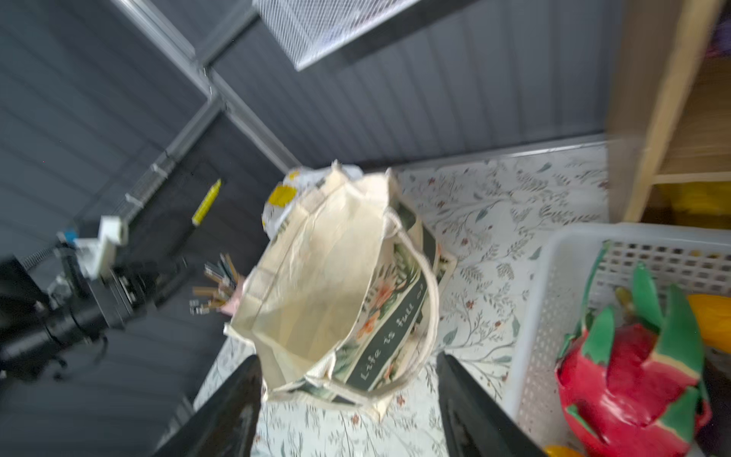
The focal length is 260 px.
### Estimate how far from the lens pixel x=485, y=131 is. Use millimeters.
557 mm.

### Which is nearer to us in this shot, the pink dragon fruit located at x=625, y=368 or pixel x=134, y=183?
The pink dragon fruit located at x=625, y=368.

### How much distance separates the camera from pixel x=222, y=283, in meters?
0.645 m.

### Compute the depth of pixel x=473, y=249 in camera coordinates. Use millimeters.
471 mm.

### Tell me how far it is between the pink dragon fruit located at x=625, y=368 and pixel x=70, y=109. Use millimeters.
967 mm.

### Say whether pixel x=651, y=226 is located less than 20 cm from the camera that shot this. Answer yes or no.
No.

